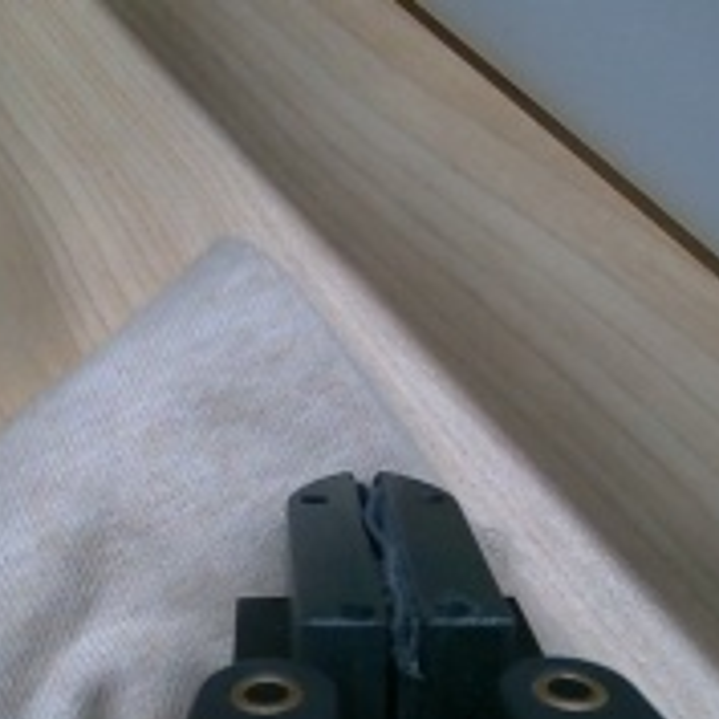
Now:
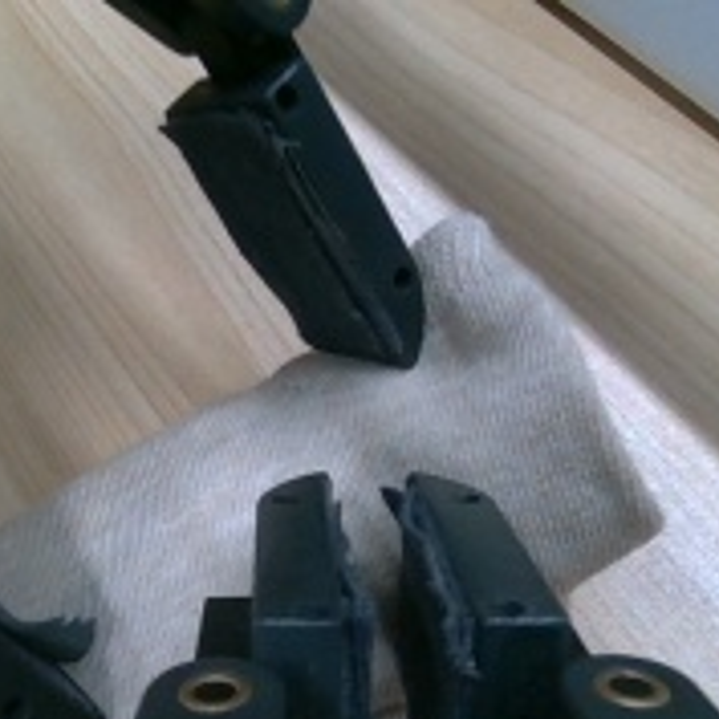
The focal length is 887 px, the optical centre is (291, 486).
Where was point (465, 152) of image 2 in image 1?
[395, 243]
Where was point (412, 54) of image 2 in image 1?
[344, 130]
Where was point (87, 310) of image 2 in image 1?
out of view
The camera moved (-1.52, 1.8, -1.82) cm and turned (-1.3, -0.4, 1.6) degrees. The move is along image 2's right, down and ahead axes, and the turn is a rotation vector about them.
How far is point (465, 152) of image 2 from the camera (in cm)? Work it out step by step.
Match in image 1: (395, 243)
Lens distortion: small
With the camera's turn undone = (395, 243) rotated by (1.3, 0.4, -1.6) degrees = (395, 218)
Parallax in x = 395 - 465 = -70 px
Pixels from centre = 395 - 291 = 104 px
Depth = (focal length × move right - pixels from centre × move ahead) / parallax = (887 × (-1.52) - 104 × (-1.82)) / (-70) = (-1348.24 - (-189.28)) / (-70) = -1158.96 / (-70) = 16.6 cm
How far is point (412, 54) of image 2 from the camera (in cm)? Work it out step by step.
Match in image 1: (344, 130)
Lens distortion: small
With the camera's turn undone = (344, 130) rotated by (1.3, 0.4, -1.6) degrees = (340, 105)
Parallax in x = 340 - 412 = -72 px
Pixels from centre = 340 - 291 = 49 px
Depth = (focal length × move right - pixels from centre × move ahead) / parallax = (887 × (-1.52) - 49 × (-1.82)) / (-72) = (-1348.24 - (-89.18)) / (-72) = -1259.06 / (-72) = 17.5 cm
